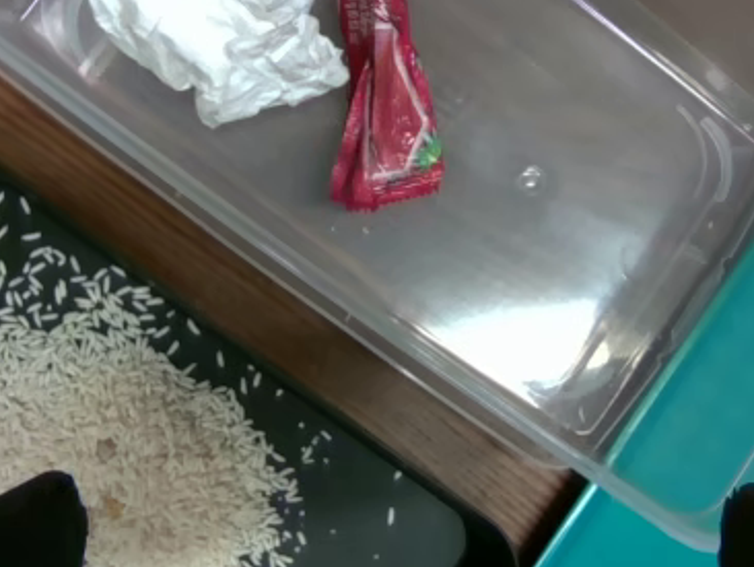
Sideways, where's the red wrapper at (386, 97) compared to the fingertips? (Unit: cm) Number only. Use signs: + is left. 0.7
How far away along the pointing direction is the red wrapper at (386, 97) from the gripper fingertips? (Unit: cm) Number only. 17.5
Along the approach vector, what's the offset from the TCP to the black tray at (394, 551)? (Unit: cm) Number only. 12.7
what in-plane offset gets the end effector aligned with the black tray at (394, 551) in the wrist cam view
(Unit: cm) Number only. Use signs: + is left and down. [0.5, 15.2]
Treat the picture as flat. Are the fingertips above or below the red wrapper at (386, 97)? below
